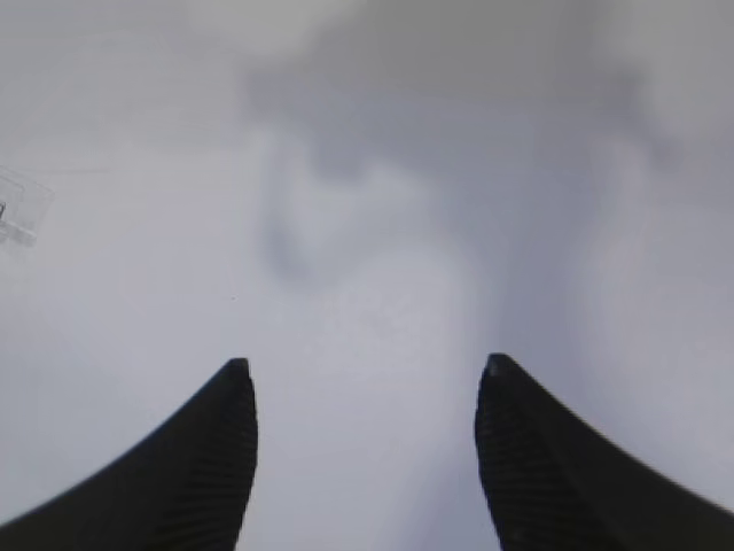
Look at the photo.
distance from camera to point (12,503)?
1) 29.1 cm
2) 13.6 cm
1
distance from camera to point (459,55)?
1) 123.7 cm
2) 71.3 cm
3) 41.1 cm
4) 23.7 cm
4
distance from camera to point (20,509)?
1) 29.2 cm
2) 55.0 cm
1
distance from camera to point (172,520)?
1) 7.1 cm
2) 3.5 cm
1
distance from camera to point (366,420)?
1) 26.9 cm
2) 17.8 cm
1
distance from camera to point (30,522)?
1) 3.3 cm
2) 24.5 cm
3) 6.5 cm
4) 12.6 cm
3
